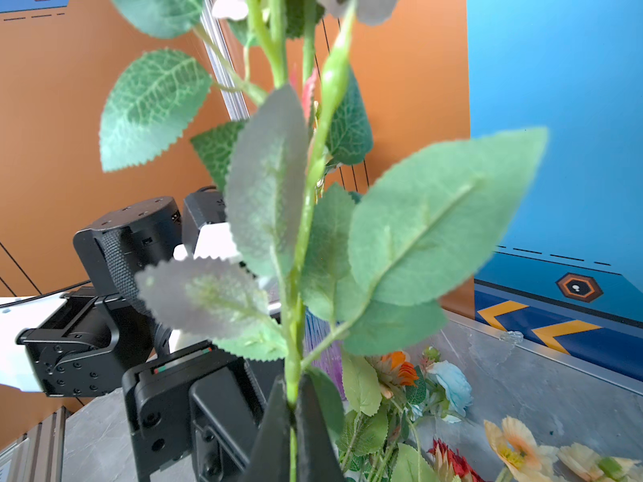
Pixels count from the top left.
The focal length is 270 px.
By my estimate, the point at (603, 403) is 42 centimetres from the camera.
Of the point at (299, 444) and the point at (72, 61), the one with the larger depth is the point at (72, 61).
A string stretched from the point at (548, 201) to the point at (574, 373) would measure 25 centimetres.
Between the point at (574, 373) and the point at (59, 145), the one more in the foreground is the point at (574, 373).
Along the camera's viewing axis, the point at (525, 321) is 53 centimetres out.
The segment joining the point at (299, 444) and the point at (72, 61) has a length of 81 centimetres.
The Euclidean distance from the point at (59, 145) to the point at (525, 321) measures 99 centimetres.
In this image, the depth of the point at (548, 201) is roughly 42 centimetres.
